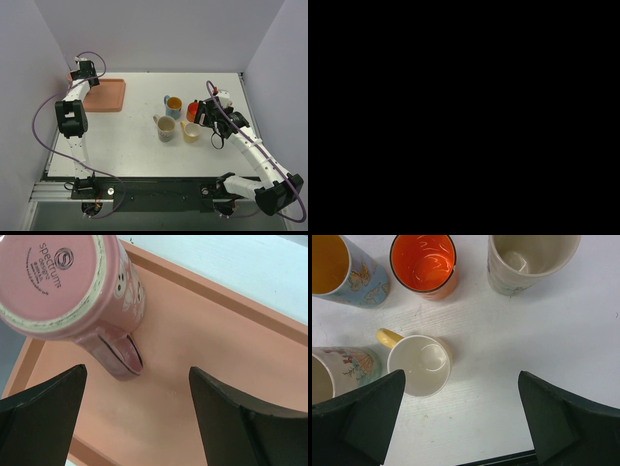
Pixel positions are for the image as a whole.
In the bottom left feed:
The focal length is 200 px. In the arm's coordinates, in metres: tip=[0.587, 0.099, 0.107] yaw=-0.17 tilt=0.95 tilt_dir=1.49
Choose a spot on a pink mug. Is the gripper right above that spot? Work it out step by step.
Pink mug: at (57, 273)
Spot straight below the gripper: (147, 366)
Offset right in the image ≈ -0.036 m
Offset up in the image ≈ 0.054 m
Image right, in the arm's axes = (cos(yaw), sin(yaw)) = (cos(-0.17), sin(-0.17)) = (0.986, -0.169)
Image up, in the arm's axes = (-sin(yaw), cos(yaw)) = (0.169, 0.986)
Move = offset right × image right + offset up × image up = -0.036 × (0.986, -0.169) + 0.054 × (0.169, 0.986) = (-0.026, 0.059) m
Target = tip + move = (0.587, 0.099) + (-0.026, 0.059) = (0.561, 0.158) m
Length of the move = √((-0.026)² + 0.059²) = 0.064 m
Lined up (within 0.02 m)? 0.064 ≥ 0.02, so no
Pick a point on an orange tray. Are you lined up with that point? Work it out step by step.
Orange tray: at (211, 335)
Spot straight below the gripper: (147, 366)
Offset right in the image ≈ 0.067 m
Offset up in the image ≈ 0.034 m
Image right, in the arm's axes = (cos(yaw), sin(yaw)) = (cos(-0.17), sin(-0.17)) = (0.986, -0.169)
Image up, in the arm's axes = (-sin(yaw), cos(yaw)) = (0.169, 0.986)
Move = offset right × image right + offset up × image up = 0.067 × (0.986, -0.169) + 0.034 × (0.169, 0.986) = (0.072, 0.022) m
Target = tip + move = (0.587, 0.099) + (0.072, 0.022) = (0.659, 0.121) m
Length of the move = √(0.072² + 0.022²) = 0.075 m
Lined up (within 0.02 m)? 0.075 ≥ 0.02, so no
